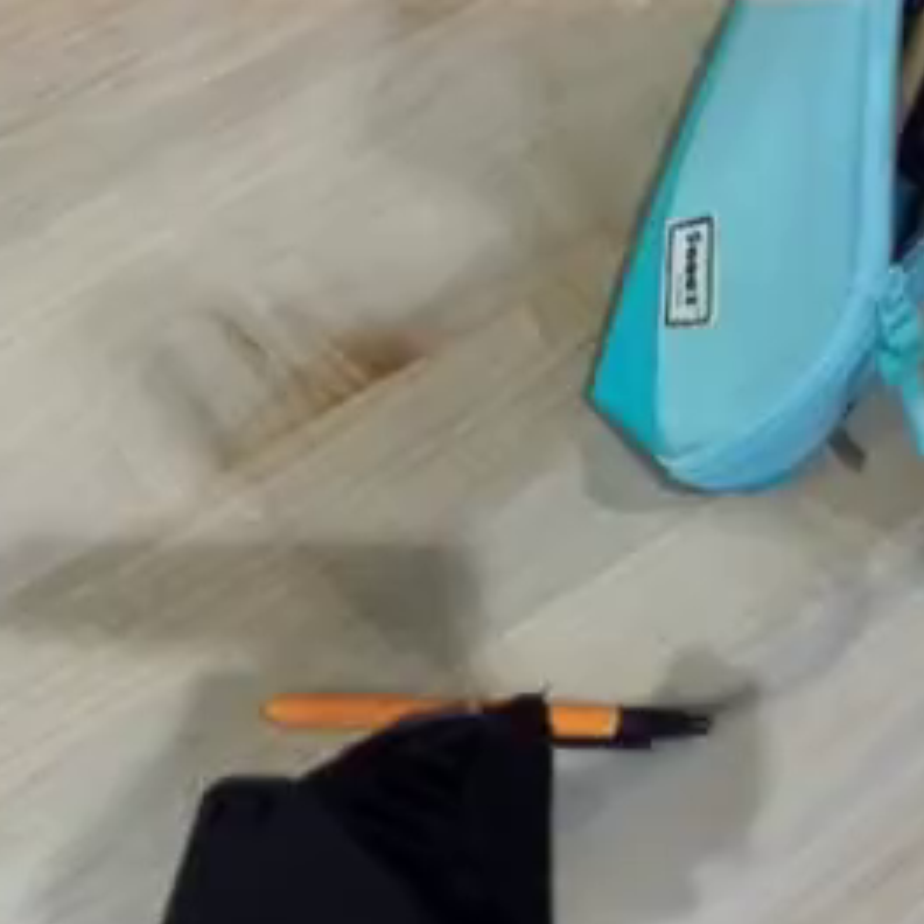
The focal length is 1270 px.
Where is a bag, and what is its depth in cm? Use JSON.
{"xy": [764, 302], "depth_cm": 37.6}
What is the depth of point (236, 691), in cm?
40.0
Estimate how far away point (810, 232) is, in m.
0.364
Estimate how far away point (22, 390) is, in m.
0.385
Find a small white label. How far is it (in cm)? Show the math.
Location: (687, 295)
Opposite edges: (689, 222), (689, 327)
Size in pixels = 327 − 222 = 105 px
Actual size ≈ 3.3 cm
Distance from the camera = focal length × actual size / size in pixels = 1270 × 3.3 / 105 = 39.9 cm
